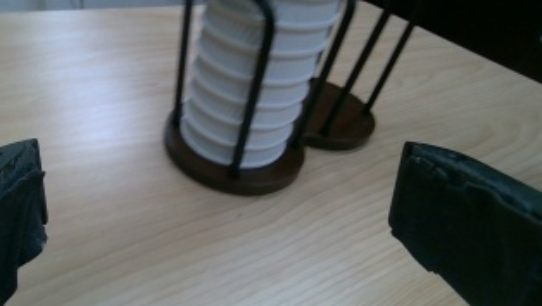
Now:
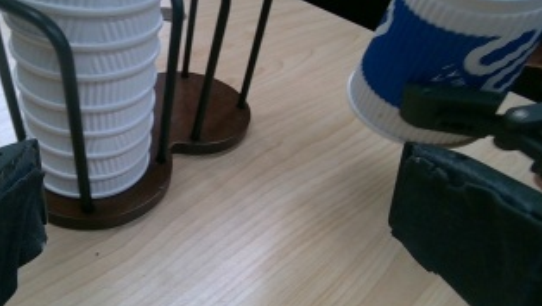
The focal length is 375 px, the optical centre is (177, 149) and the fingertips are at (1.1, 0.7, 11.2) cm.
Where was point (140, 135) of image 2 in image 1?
[291, 117]
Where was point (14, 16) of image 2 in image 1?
out of view
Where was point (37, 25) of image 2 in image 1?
out of view
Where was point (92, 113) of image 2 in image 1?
[265, 86]
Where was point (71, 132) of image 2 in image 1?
[248, 102]
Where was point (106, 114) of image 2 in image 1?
[276, 89]
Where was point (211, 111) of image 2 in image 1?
[343, 111]
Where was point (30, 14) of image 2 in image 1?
out of view
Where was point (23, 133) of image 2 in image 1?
[180, 99]
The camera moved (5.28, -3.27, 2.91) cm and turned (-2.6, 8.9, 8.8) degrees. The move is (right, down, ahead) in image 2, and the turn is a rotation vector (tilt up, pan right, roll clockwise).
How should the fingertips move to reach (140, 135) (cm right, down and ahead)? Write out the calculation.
Same point in image 1: (291, 117)
Lens distortion: small
With the camera's turn undone = (291, 117) rotated by (2.6, -8.9, -8.8) degrees = (223, 89)
Disparity in x = 223 - 140 = 83 px
Pixels from centre = 223 - 177 = 46 px
Depth = (focal length × move right - pixels from centre × move ahead) / disparity = (375 × 5.28 - 46 × 2.91) / 83 = (1980 - 133.86) / 83 = 1846.14 / 83 = 22.2 cm
Right of the camera = (x - centre x) × depth / focal length = (140 - 177) × 22.2 / 375 = -2.2 cm
Down from the camera = (y - centre y) × depth / focal length = (135 - 149) × 22.2 / 375 = -0.8 cm
Offset = (right, down, depth) - fingertips = (-2.2, -0.8, 22.2) - (1.1, 0.7, 11.2) = (-3.3, -1.5, 11.0) cm
Between the fingers? no
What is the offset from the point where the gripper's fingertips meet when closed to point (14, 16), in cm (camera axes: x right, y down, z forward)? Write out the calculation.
Same point in image 1: out of view, so can't triangulate
Depth by eye ≈ 15.4 cm
Right of the camera = (x - centre x) × depth / focal length = (14 - 177) × 15.4 / 375 = -6.7 cm
Down from the camera = (y - centre y) × depth / focal length = (16 - 149) × 15.4 / 375 = -5.5 cm
Offset = (right, down, depth) - fingertips = (-6.7, -5.5, 15.4) - (1.1, 0.7, 11.2) = (-7.8, -6.2, 4.2) cm
Between the fingers? no
